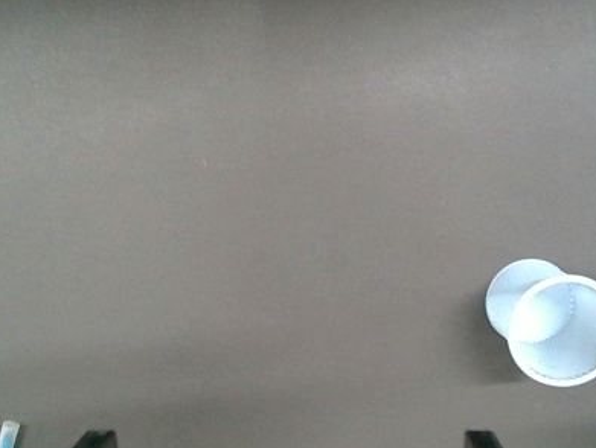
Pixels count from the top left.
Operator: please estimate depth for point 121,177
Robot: Looks like 21.7 in.
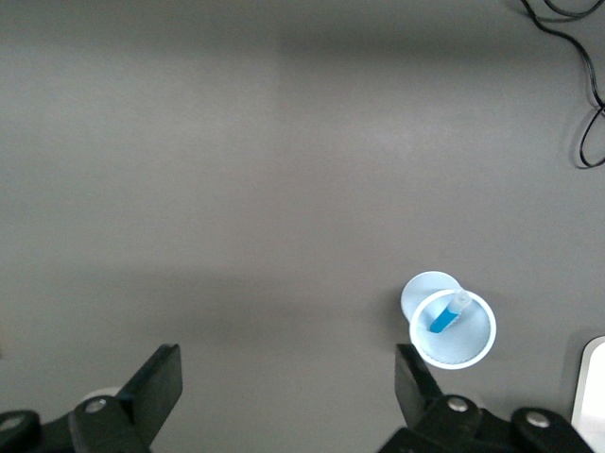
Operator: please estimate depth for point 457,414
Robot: Looks like 3.9 in.
